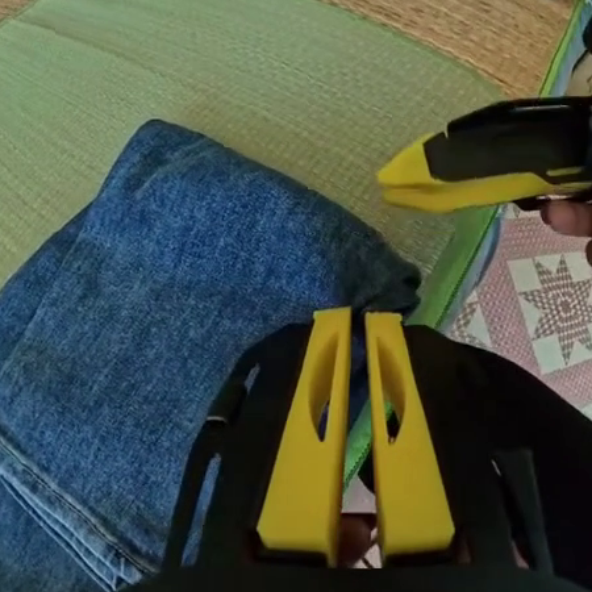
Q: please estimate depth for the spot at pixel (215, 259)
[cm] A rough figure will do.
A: 34 centimeters.
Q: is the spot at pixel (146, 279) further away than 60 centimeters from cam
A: No.
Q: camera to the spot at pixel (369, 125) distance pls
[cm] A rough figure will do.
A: 45 centimeters.
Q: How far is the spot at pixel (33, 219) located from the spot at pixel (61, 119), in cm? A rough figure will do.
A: 17 centimeters.
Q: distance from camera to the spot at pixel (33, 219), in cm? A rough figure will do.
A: 41 centimeters.
